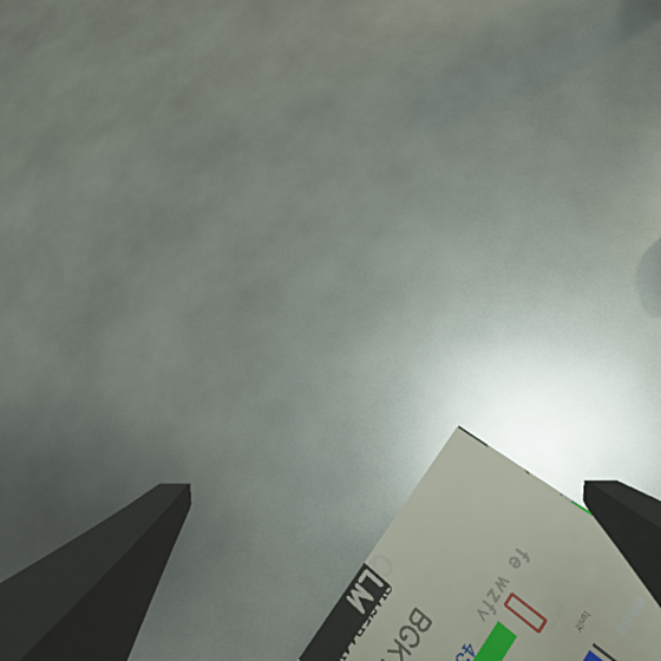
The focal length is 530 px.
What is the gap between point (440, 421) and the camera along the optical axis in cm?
21.2

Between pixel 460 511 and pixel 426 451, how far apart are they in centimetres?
3.9

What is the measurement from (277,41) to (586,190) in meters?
0.21

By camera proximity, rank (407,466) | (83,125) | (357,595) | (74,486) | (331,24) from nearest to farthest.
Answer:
1. (357,595)
2. (407,466)
3. (74,486)
4. (331,24)
5. (83,125)

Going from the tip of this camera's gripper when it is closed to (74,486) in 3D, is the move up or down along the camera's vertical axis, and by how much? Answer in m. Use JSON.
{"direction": "down", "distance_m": 0.042}

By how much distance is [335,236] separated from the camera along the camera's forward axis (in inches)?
10.24

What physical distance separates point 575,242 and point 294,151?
152 mm

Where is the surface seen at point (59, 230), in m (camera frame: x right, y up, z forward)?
(-0.167, 0.061, 0.325)

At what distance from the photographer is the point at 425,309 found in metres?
0.23

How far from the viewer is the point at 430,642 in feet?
0.53

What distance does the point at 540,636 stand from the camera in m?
0.15

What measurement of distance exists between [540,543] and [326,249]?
15.7 cm

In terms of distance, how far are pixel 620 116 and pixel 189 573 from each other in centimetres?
27.3

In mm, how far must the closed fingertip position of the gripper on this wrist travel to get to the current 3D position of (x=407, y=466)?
105

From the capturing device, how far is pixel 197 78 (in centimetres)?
33.7

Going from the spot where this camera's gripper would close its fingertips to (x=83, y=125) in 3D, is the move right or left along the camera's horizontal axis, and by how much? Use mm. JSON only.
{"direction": "left", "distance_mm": 178}

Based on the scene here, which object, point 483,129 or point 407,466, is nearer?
point 407,466

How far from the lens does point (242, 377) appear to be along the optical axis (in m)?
0.25

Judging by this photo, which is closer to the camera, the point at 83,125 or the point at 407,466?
the point at 407,466

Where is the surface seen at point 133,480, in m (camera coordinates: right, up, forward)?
(-0.091, -0.070, 0.246)

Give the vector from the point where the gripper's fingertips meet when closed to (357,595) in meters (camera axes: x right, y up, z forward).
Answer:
(-0.003, -0.054, 0.065)

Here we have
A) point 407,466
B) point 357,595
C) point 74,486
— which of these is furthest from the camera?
point 74,486

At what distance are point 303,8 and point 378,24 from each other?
5.6 cm

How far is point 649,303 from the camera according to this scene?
0.20 m

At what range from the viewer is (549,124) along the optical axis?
24.6 cm

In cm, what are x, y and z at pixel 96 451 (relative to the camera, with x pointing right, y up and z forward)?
(-11.4, -5.9, 25.8)
